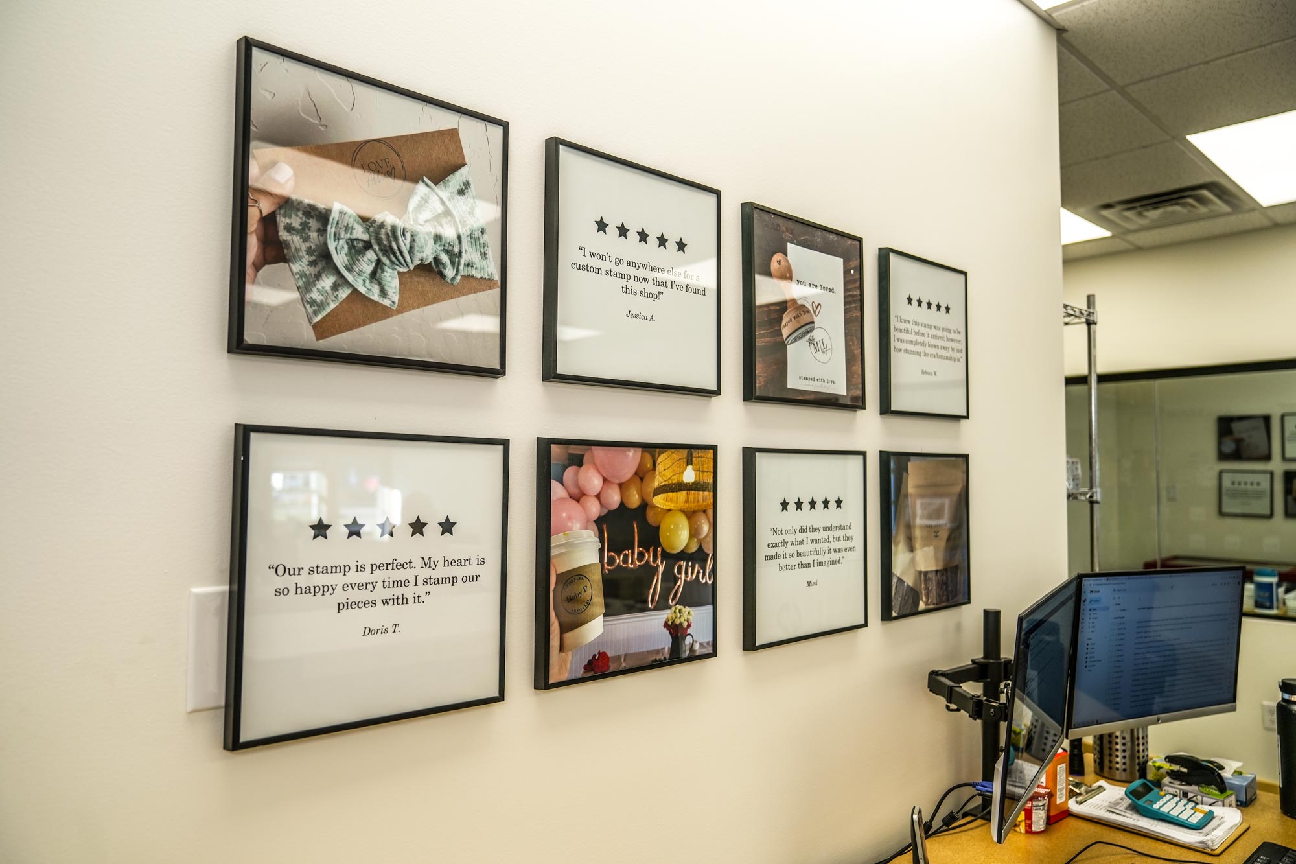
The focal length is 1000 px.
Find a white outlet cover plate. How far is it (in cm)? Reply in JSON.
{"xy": [207, 647], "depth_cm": 97.9}
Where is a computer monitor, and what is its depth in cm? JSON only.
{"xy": [1034, 702], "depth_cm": 155.4}
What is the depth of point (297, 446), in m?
1.02
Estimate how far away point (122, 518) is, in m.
0.95
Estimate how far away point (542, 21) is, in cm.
124.5
